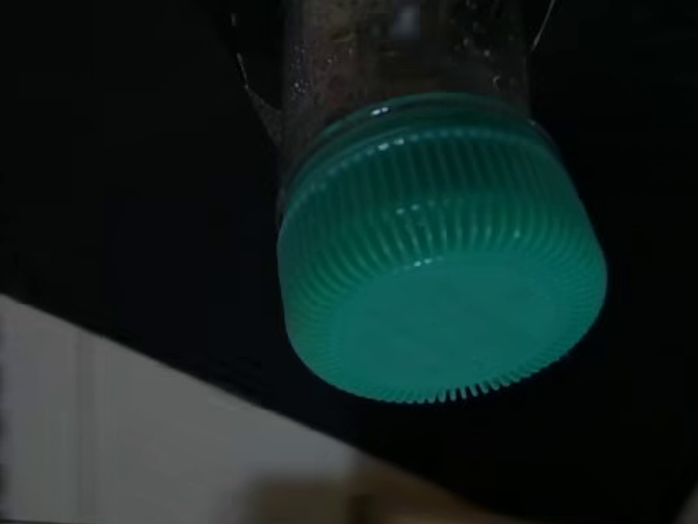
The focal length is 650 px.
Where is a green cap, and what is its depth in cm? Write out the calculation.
Position in the image: (440, 262)
Edges: (283, 300), (578, 196)
Size in the image = √((578 - 283)² + (300 - 196)²) = 313 px
Real size ≈ 3.1 cm
Distance from the camera = focal length × real size / size in the image = 650 × 3.1 / 313 = 6.4 cm
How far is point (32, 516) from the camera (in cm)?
73.1
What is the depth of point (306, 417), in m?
0.70
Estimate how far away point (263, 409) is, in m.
0.69
